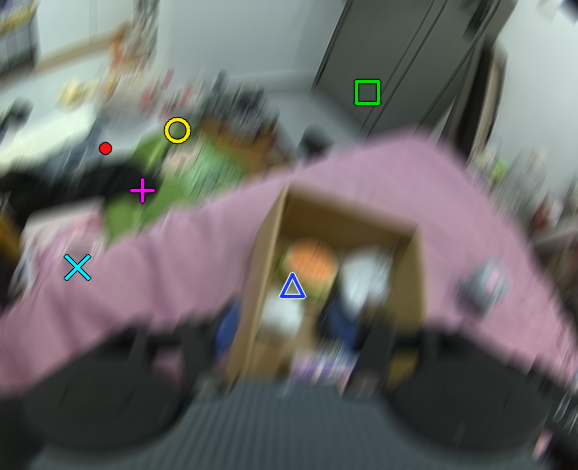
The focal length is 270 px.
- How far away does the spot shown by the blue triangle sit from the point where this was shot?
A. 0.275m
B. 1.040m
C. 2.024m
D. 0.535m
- A
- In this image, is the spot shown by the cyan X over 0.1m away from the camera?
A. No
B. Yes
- B
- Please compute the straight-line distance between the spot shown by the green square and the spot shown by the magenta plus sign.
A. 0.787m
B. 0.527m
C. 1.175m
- C
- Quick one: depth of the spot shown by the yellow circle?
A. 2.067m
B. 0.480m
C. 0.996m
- C
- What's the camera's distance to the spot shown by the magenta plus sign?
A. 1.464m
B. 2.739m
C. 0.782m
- C
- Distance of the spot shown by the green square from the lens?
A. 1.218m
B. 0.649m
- A
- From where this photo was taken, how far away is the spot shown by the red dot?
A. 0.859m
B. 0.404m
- A
